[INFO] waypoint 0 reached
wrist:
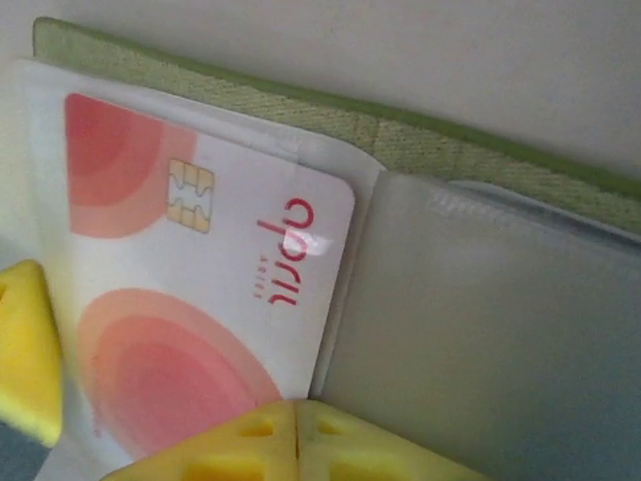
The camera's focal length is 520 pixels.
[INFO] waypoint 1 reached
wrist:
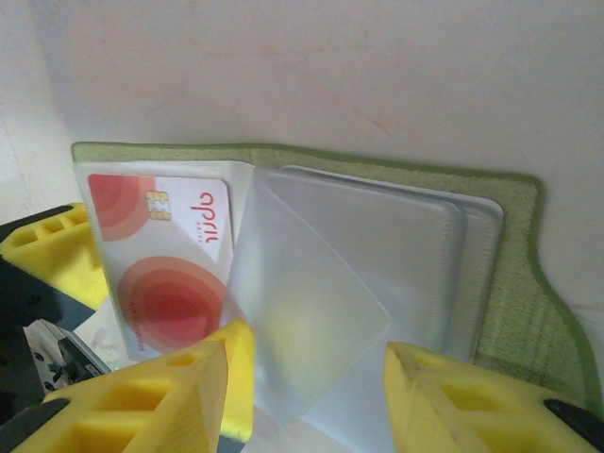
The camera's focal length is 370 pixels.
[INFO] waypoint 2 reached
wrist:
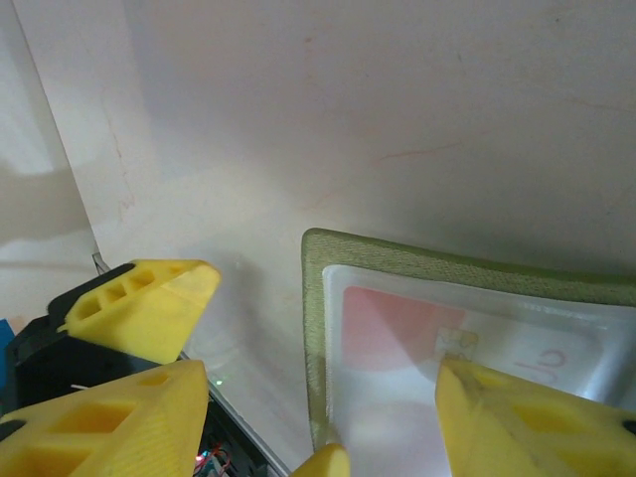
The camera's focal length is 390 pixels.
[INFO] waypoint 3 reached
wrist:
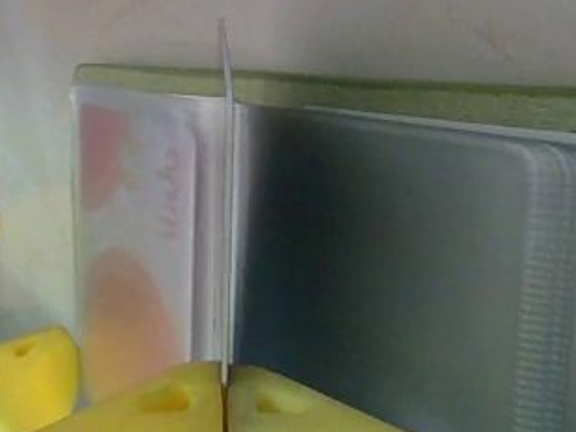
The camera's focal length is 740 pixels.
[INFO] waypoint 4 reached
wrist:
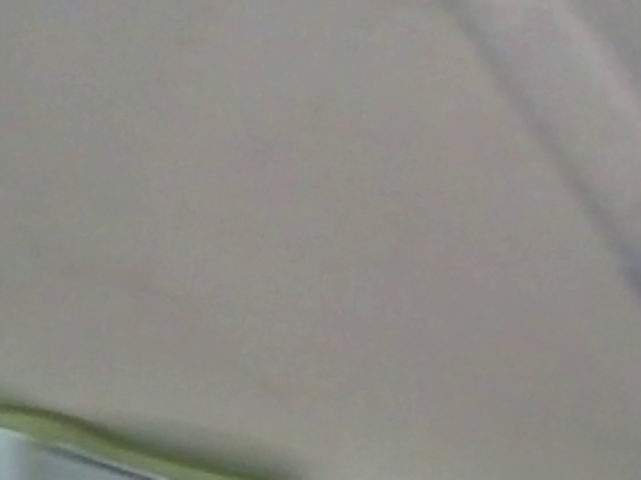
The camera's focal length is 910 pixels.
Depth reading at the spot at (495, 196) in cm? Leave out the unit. 18.8
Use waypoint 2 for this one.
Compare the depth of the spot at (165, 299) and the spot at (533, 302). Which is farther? spot at (165, 299)
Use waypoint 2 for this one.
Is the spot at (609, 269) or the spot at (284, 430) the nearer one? spot at (609, 269)
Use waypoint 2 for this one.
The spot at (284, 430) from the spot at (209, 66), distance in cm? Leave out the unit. 22.8
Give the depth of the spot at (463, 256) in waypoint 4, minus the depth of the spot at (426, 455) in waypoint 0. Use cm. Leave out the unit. 12.0
